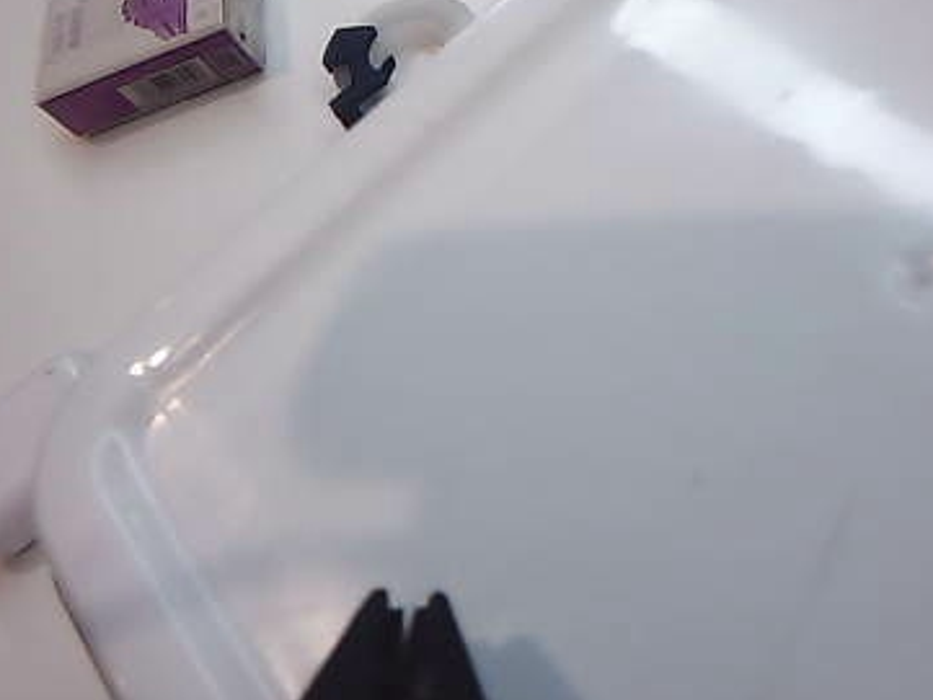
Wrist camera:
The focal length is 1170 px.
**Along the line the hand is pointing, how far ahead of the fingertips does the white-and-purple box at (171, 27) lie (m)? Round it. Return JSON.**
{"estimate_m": 0.30}

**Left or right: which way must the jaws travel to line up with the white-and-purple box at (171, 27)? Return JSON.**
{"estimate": "left"}

